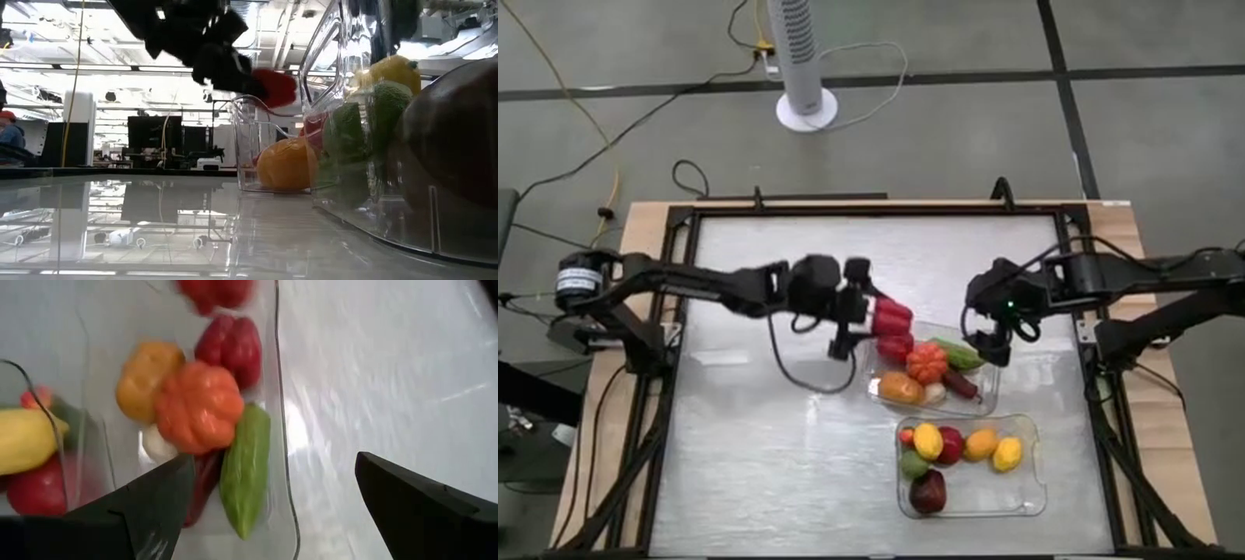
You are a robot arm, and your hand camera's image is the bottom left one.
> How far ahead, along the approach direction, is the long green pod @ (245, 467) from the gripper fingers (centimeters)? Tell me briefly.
11.5 centimetres or so.
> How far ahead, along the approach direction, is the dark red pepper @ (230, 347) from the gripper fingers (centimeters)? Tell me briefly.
16.2 centimetres or so.
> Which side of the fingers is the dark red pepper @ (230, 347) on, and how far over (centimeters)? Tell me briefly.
Approximately 3.0 centimetres to the left.
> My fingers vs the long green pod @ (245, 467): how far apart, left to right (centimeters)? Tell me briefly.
1.6 centimetres to the left.
